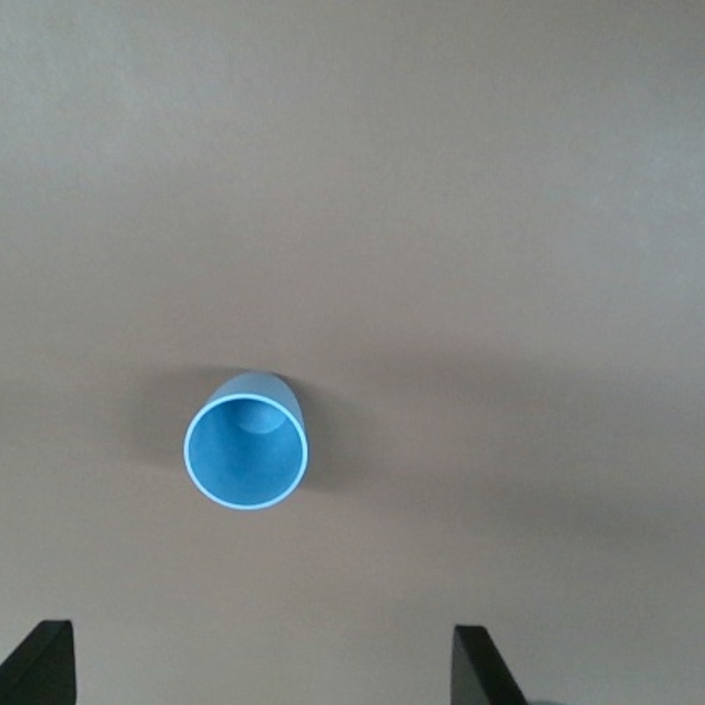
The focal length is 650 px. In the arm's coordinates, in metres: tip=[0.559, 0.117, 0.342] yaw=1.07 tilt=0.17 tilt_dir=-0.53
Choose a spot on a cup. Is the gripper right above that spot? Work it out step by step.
Cup: pixel (249, 441)
Where the gripper would land: (294, 354)
Error right in the picture ≈ -0.036 m
Error up in the picture ≈ -0.066 m
Picture right, in the arm's axes = (cos(yaw), sin(yaw)) = (cos(1.07), sin(1.07)) = (0.480, 0.877)
Picture up, in the arm's axes = (-sin(yaw), cos(yaw)) = (-0.877, 0.480)
Move = error right · picture right + error up · picture up = -0.036 · (0.480, 0.877) + (-0.066) · (-0.877, 0.480) = (0.041, -0.063) m
New position = tip + move = (0.559, 0.117) + (0.041, -0.063) = (0.600, 0.054) m
Length of the move = √(0.041² + (-0.063)²) = 0.075 m
Lined up (within 0.02 m)? 0.075 ≥ 0.02, so no
